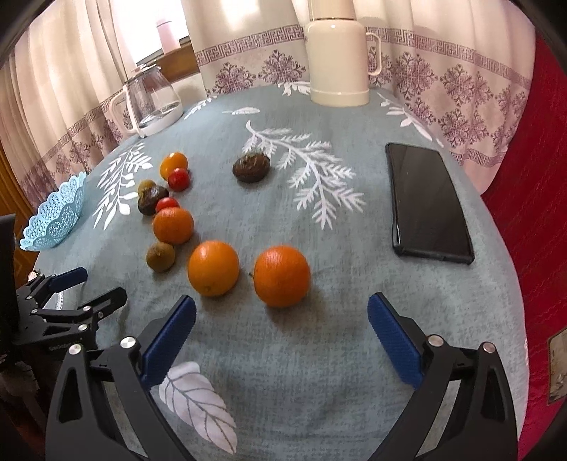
Input: At what distance from the camera does pixel column 181, row 202 appear? Report lengths in millimeters.
Output: About 237 mm.
Input: Does pixel column 257, row 300 or pixel column 306, row 127 sit farther from the camera?
Output: Pixel column 306, row 127.
Input: What's the distance to pixel column 353, row 132 from the camera position? Report lengths in millimeters.
Output: About 274 mm.
Input: Depth to pixel column 306, row 199, please. Report lengths in millimeters.
Output: About 201 mm.
Input: Find which of pixel column 369, row 216 and pixel column 458, row 153 lies farther from the camera.
Output: Pixel column 458, row 153.
